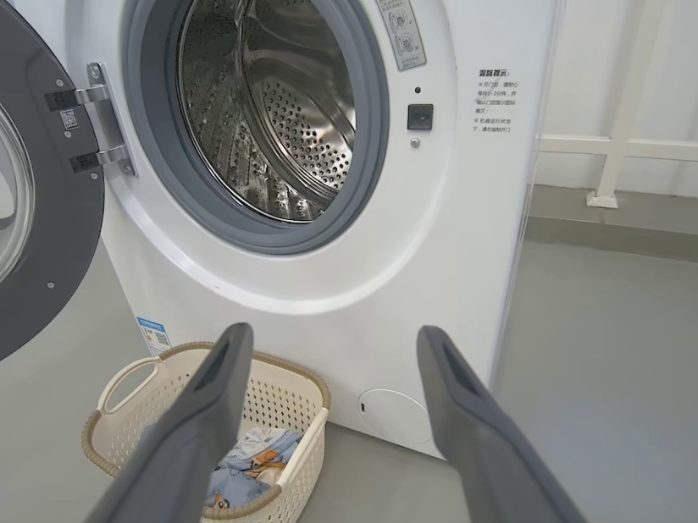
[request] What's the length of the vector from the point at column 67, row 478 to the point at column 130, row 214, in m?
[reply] approx 0.395 metres
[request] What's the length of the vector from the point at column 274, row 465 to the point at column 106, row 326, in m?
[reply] approx 0.592 metres
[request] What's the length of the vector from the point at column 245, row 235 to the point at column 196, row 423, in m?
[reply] approx 0.473 metres
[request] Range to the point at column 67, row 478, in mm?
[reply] Estimated at 574 millimetres.
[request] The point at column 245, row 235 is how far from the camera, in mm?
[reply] Roughly 527 millimetres.
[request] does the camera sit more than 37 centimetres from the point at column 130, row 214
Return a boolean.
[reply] True
